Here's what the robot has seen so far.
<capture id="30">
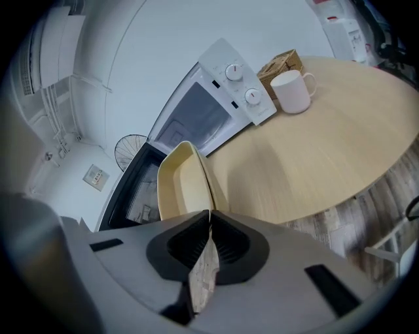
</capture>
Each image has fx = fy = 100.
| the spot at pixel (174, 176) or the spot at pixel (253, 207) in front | the spot at pixel (253, 207) |
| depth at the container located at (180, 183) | 0.220 m |
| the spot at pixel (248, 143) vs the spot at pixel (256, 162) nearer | the spot at pixel (256, 162) |
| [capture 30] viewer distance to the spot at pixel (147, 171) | 0.347 m |
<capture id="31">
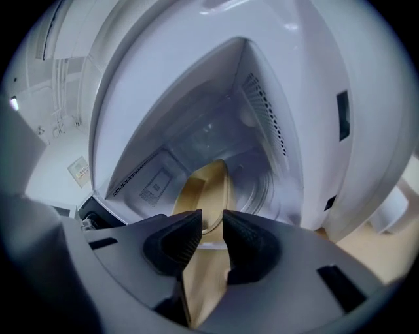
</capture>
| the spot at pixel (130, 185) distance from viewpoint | 0.217 m |
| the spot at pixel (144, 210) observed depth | 0.221 m |
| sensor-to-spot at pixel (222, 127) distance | 0.296 m |
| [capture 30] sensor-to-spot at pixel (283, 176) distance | 0.181 m |
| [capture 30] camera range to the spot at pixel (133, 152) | 1.134 m |
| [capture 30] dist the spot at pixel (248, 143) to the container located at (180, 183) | 0.237 m |
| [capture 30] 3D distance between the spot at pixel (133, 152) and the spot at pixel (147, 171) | 1.125 m |
